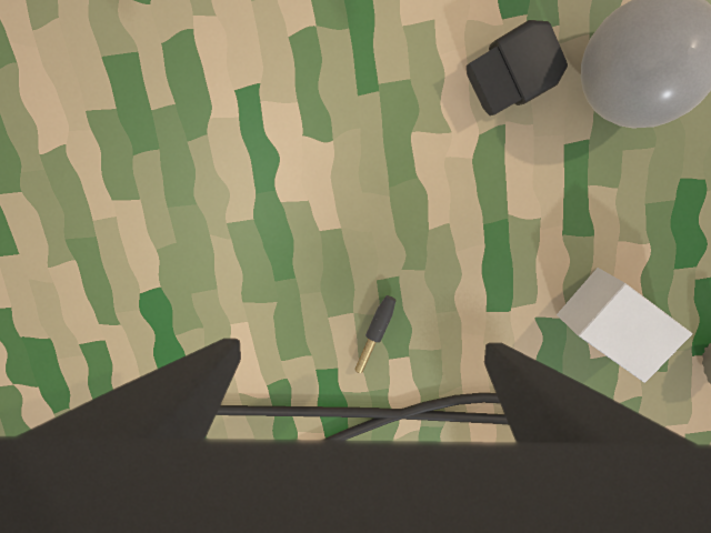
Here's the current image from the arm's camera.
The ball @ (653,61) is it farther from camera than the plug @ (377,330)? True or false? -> false
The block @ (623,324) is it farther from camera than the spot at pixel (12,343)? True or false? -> false
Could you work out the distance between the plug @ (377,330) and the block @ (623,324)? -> They're about 9.9 centimeters apart.
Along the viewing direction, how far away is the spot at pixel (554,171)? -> 18.4 centimeters from the camera.
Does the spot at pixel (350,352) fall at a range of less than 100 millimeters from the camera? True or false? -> false
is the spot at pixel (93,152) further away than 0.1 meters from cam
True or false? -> true
